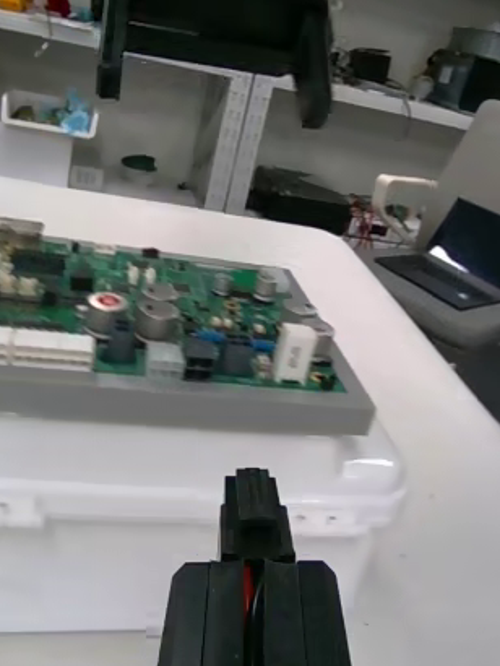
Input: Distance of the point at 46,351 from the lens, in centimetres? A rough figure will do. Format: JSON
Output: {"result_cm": 26}
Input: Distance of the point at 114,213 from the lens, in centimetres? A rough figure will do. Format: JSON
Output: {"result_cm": 91}
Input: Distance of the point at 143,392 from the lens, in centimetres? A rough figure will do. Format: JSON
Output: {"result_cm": 26}
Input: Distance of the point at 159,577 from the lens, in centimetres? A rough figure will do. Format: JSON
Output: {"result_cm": 32}
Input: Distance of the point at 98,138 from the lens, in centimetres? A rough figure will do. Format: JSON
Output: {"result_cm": 302}
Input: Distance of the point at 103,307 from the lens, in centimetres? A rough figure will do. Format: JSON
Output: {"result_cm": 28}
